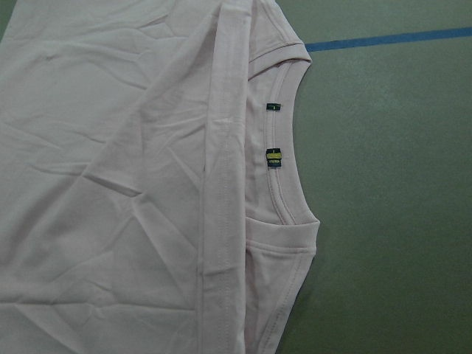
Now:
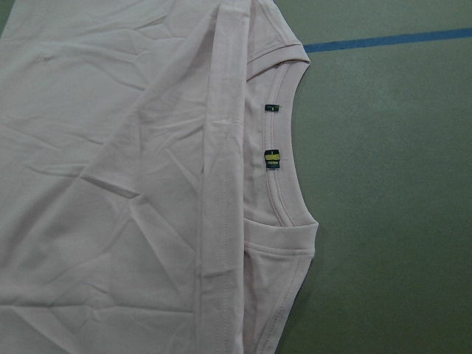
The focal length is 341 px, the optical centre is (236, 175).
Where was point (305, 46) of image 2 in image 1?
[307, 45]
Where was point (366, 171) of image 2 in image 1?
[367, 170]
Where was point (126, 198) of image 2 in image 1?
[128, 197]
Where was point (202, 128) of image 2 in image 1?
[204, 127]
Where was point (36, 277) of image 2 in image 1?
[39, 275]
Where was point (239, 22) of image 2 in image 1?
[240, 21]
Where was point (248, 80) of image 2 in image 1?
[249, 79]
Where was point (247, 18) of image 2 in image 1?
[248, 18]
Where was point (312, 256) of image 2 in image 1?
[313, 254]
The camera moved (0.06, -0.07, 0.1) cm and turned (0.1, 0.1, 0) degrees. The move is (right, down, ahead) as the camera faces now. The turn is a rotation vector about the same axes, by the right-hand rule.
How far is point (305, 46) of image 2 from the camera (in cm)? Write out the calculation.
In image 1: (307, 45)
Lens distortion: small
Corrected for the turn = (307, 45) rotated by (-0.1, -0.1, 0) degrees = (306, 46)
Shift in x = 306 - 305 = 1 px, too small to triangulate
Depth ~ 32.3 cm
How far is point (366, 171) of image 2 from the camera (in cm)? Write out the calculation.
In image 1: (367, 170)
Lens distortion: small
Corrected for the turn = (367, 170) rotated by (-0.1, -0.1, 0) degrees = (366, 171)
Shift in x = 366 - 366 = 0 px, too small to triangulate
Depth ~ 26.4 cm
